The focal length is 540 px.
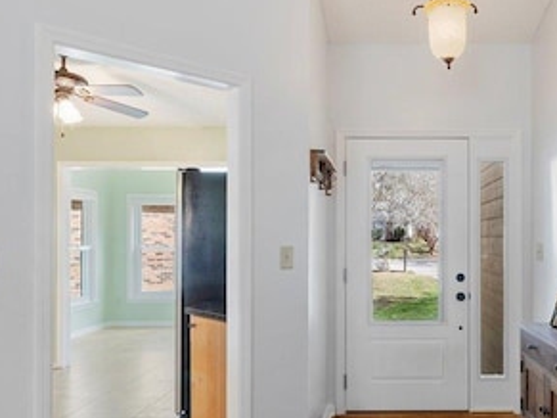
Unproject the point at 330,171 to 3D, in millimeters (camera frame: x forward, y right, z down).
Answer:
(3501, 358, -235)

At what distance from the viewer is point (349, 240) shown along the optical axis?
4.03m

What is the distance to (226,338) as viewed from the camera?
115 inches

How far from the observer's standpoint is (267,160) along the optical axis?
2790mm

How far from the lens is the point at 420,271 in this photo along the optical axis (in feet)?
12.9

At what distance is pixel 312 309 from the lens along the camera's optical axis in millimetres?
3254

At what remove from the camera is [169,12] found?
100 inches

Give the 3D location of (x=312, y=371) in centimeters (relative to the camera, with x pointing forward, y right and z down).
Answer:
(322, 22, 99)

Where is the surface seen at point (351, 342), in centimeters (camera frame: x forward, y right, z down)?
(399, 57, 101)

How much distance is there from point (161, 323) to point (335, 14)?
6321 millimetres

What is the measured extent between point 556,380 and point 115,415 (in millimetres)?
3347

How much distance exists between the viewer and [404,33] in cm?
392

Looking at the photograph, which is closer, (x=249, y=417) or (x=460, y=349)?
(x=249, y=417)

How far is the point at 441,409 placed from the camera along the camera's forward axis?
3.82 m

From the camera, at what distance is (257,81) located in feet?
9.18

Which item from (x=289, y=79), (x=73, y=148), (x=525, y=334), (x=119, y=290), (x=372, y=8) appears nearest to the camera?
(x=525, y=334)

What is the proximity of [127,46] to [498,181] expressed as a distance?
270cm

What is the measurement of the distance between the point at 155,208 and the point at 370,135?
5.62 m

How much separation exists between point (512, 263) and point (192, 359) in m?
2.35

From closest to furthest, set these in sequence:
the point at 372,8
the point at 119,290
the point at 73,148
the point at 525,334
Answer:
the point at 525,334 < the point at 372,8 < the point at 73,148 < the point at 119,290

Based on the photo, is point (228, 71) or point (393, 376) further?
point (393, 376)

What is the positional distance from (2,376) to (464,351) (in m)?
2.97
